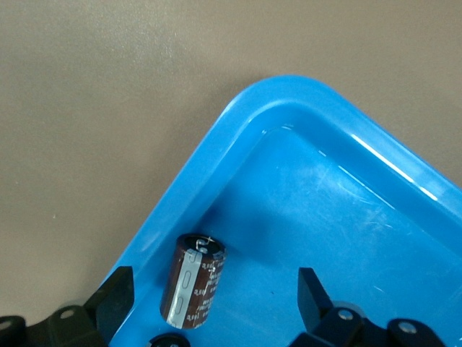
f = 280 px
[request] What does the dark electrolytic capacitor measure across in cm?
[reply] about 2.7 cm
[request] The dark electrolytic capacitor: how long in cm?
[reply] about 5.1 cm
[request] what is distance of the dark electrolytic capacitor to the camera
(in cm)
[reply] about 14.5 cm
